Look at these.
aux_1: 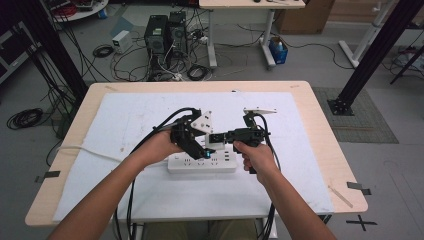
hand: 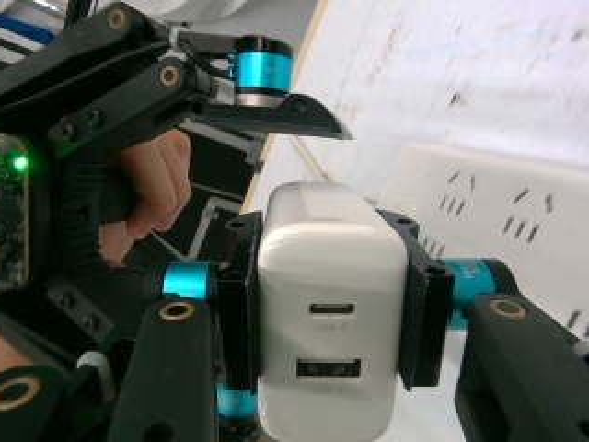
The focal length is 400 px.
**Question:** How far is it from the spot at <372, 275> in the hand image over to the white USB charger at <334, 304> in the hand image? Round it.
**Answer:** about 1 cm

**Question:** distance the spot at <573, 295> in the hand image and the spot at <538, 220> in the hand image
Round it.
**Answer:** about 3 cm

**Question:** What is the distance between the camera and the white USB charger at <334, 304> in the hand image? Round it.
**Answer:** about 8 cm

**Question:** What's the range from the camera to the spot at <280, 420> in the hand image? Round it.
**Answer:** about 9 cm

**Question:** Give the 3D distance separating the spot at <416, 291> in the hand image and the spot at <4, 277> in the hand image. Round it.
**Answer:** about 13 cm

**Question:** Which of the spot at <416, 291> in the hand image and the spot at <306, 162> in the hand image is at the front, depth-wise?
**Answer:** the spot at <416, 291> in the hand image

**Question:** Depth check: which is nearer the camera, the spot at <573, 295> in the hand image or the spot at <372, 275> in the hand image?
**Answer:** the spot at <372, 275> in the hand image

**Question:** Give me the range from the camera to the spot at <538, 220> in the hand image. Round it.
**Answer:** about 18 cm

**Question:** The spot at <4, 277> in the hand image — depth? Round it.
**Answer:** about 13 cm

